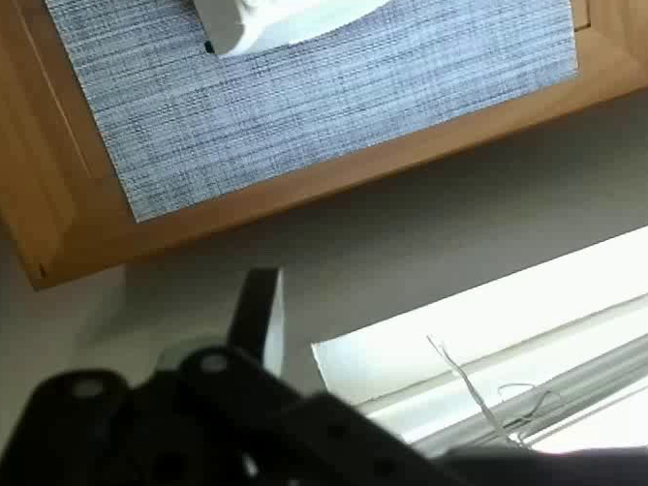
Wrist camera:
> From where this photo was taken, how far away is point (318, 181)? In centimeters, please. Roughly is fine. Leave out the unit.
67
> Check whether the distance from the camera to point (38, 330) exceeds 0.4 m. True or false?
True.
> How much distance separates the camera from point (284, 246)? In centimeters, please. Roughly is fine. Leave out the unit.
72
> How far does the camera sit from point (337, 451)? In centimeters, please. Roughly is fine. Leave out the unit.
9
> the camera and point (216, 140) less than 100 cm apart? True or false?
True.
